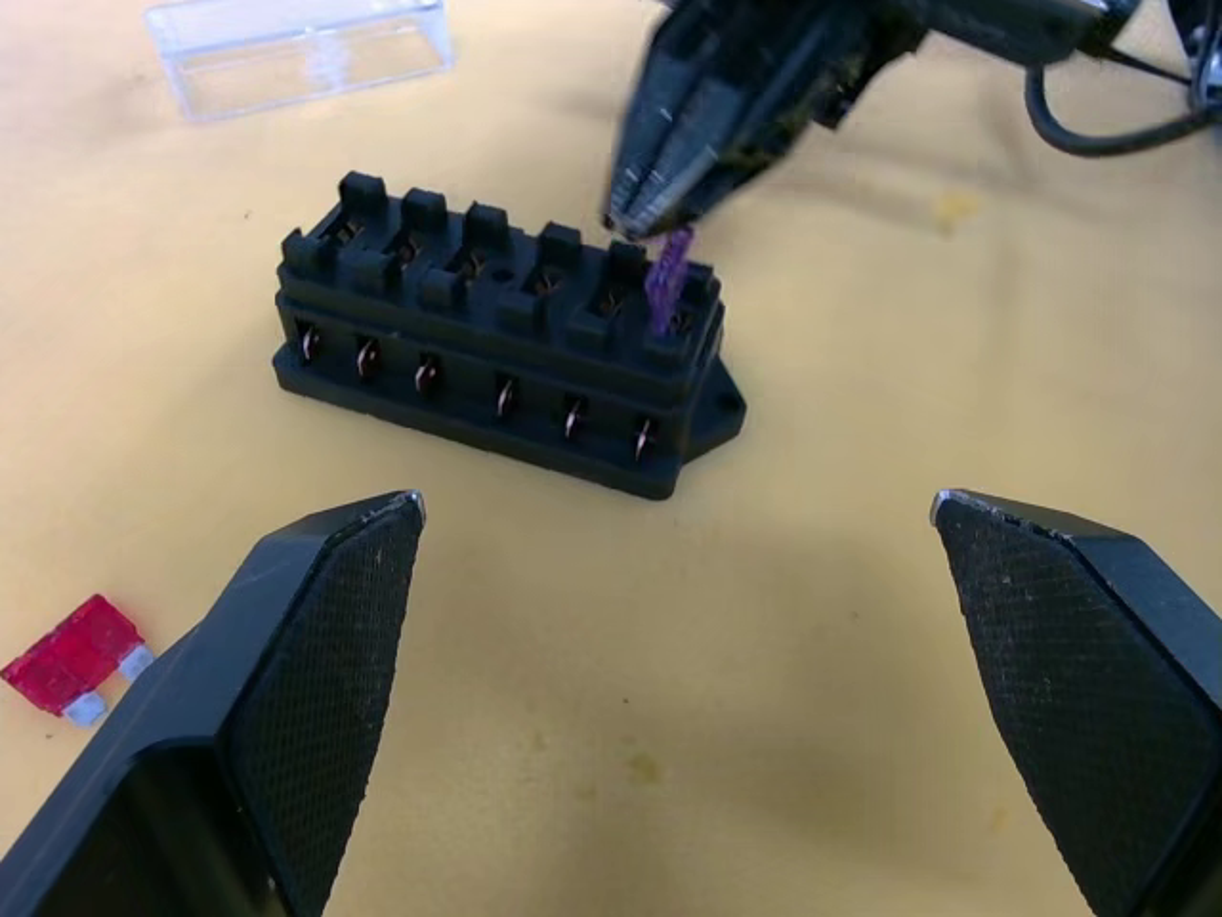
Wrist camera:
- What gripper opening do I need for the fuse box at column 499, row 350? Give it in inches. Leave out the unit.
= 1.9
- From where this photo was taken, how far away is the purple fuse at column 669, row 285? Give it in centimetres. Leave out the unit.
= 15.1
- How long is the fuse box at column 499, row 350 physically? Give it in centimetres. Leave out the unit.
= 10.4
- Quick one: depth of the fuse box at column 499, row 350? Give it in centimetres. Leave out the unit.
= 15.4
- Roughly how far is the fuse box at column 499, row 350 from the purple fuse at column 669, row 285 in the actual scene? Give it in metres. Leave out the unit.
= 0.037
